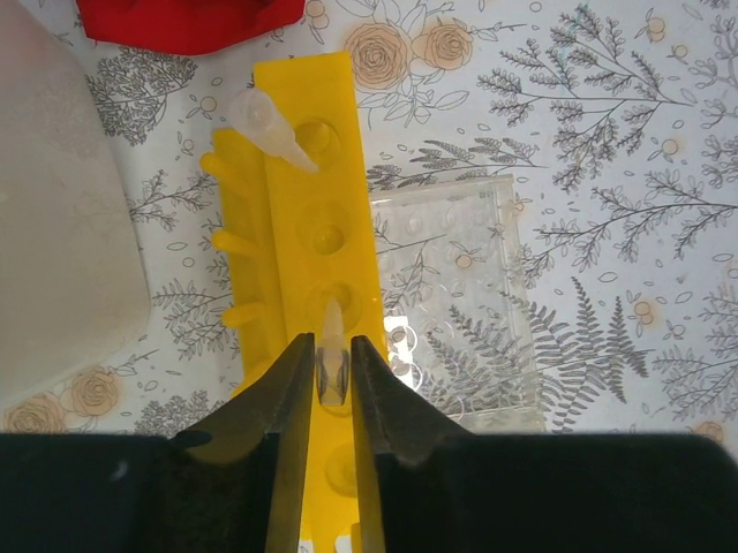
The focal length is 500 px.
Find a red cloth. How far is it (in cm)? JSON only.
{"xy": [186, 28], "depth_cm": 25.6}
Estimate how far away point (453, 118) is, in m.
0.28
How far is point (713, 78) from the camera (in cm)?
28.0
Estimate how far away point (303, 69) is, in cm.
19.2
